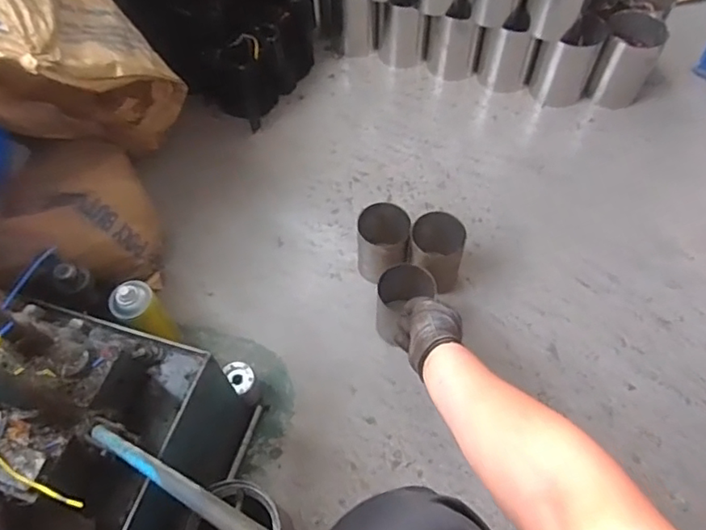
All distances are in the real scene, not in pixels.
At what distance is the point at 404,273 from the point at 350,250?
199 millimetres

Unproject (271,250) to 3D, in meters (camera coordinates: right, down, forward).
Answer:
(-0.153, -0.027, 1.047)

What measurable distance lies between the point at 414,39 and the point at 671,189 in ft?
2.09

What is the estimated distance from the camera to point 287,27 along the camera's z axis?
4.005 feet

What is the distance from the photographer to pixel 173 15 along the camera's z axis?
42.39 inches

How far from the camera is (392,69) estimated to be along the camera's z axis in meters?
1.33

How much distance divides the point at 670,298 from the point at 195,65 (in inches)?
40.32

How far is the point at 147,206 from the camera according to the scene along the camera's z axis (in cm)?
103.0

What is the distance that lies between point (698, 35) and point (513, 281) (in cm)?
75.3

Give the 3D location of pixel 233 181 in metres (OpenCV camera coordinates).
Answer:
(-0.240, -0.167, 1.113)

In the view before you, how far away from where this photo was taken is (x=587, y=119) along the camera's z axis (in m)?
1.23

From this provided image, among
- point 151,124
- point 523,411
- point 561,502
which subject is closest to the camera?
point 561,502

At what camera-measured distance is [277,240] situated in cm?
105.7

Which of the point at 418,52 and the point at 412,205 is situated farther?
the point at 418,52

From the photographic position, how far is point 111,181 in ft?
3.14

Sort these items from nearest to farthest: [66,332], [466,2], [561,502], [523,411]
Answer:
[561,502] → [523,411] → [66,332] → [466,2]

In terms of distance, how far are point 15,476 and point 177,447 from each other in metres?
0.17

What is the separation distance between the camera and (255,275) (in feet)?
3.35

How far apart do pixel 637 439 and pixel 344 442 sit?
0.45 m

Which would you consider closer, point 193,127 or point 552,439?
point 552,439

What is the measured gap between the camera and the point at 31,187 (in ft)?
2.91

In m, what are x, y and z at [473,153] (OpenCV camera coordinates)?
(0.256, -0.236, 1.180)

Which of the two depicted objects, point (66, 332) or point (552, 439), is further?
point (66, 332)
